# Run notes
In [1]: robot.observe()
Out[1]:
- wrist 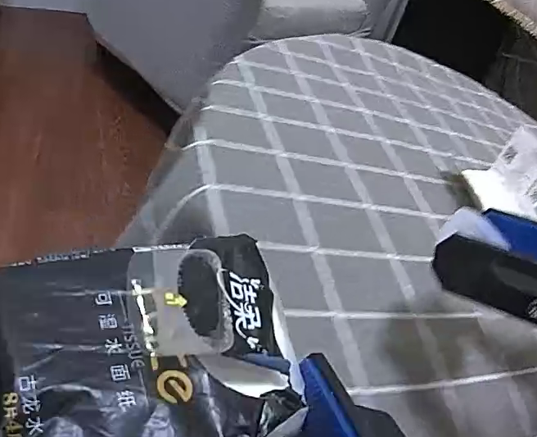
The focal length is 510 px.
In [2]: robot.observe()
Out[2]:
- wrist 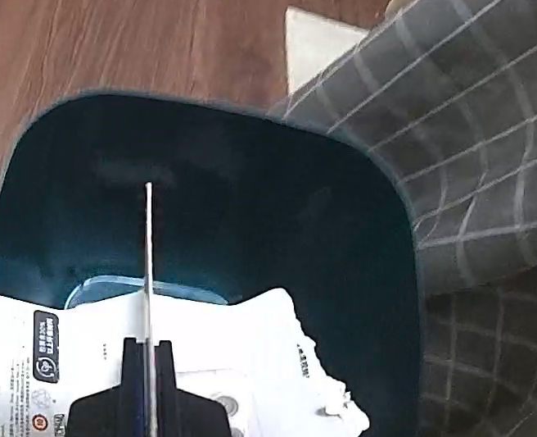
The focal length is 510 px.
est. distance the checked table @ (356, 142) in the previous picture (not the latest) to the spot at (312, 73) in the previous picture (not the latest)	3.1 in
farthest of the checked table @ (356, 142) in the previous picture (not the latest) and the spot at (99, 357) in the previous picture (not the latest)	The checked table @ (356, 142) in the previous picture (not the latest)
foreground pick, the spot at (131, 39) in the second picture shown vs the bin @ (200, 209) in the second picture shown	The bin @ (200, 209) in the second picture shown
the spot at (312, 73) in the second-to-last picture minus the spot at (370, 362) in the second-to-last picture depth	6.6 in
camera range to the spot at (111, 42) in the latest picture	23.9 in
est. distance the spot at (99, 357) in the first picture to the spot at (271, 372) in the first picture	1.5 in
